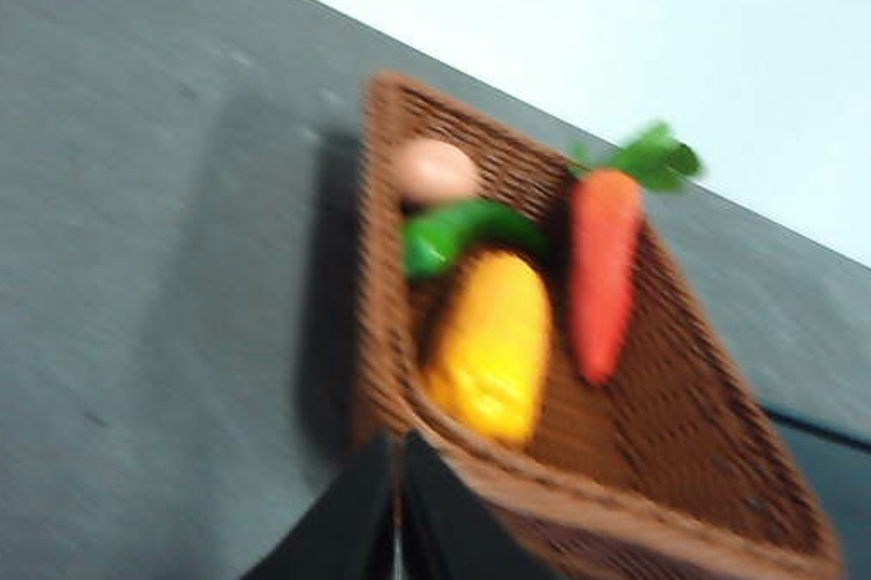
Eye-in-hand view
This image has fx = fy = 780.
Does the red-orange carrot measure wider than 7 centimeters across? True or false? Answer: False.
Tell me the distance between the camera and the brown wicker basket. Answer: Around 34.7 centimeters.
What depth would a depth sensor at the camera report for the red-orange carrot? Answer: That's 42.5 centimeters.
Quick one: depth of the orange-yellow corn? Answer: The orange-yellow corn sits about 29.4 centimeters away.
